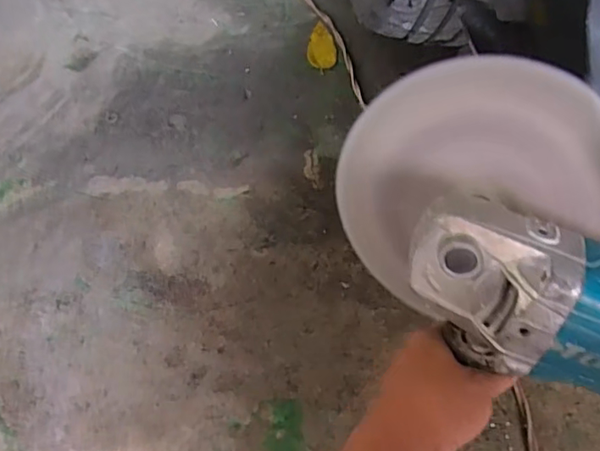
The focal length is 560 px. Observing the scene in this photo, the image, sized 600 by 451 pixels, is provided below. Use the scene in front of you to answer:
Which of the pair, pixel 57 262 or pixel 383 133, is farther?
pixel 57 262

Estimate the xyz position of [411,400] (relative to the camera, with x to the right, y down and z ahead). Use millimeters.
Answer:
(69, 109, 350)

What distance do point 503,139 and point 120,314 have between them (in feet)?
1.422

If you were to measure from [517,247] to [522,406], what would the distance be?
313 millimetres

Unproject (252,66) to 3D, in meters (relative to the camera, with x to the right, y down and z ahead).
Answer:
(-0.072, -0.240, 0.854)

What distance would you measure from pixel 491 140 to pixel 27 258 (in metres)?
0.523

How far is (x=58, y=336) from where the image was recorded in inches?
23.77

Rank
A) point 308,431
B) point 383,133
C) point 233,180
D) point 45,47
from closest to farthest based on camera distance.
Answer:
point 383,133 < point 308,431 < point 233,180 < point 45,47

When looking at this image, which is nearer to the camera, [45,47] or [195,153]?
[195,153]

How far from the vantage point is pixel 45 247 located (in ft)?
2.166

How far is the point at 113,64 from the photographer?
841 millimetres

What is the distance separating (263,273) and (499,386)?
331mm

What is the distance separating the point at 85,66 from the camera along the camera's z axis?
32.91 inches

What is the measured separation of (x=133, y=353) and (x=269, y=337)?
14.4 cm

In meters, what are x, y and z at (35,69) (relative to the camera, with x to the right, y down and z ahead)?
(-0.387, -0.229, 0.825)

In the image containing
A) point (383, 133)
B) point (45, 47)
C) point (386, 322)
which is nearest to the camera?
point (383, 133)

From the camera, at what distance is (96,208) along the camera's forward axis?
695mm

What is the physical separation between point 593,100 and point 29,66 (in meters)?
0.756

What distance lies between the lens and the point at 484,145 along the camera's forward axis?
427 millimetres

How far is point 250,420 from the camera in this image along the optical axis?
22.28 inches

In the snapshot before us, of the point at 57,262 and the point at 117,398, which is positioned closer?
the point at 117,398

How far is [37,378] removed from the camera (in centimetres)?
57.9

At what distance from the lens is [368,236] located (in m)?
0.500
